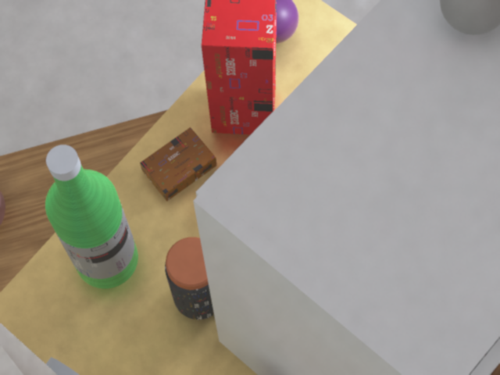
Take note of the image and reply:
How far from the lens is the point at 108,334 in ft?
4.202

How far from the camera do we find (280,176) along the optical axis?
859mm

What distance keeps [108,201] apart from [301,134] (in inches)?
12.57

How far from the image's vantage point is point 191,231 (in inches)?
52.20

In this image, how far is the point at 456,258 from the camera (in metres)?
0.832

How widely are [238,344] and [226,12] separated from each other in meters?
0.362

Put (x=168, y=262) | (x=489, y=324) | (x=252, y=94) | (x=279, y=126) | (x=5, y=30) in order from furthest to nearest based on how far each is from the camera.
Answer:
1. (x=5, y=30)
2. (x=252, y=94)
3. (x=168, y=262)
4. (x=279, y=126)
5. (x=489, y=324)

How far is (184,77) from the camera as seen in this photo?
2314mm

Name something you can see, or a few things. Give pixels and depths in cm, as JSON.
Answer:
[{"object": "bottle", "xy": [89, 221], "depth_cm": 111.5}, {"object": "jar", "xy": [189, 279], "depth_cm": 116.4}]

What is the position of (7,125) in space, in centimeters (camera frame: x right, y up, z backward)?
(-50.4, 12.9, -228.0)

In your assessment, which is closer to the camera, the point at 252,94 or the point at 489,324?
the point at 489,324

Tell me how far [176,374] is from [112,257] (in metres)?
0.161

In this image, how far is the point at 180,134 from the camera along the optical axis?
1.345 metres

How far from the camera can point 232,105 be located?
1.298 m

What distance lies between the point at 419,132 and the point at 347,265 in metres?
0.126

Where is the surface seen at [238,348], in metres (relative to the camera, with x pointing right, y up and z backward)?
(-0.013, -0.178, -1.215)

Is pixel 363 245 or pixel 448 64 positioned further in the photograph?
pixel 448 64

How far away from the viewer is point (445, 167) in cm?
85.9
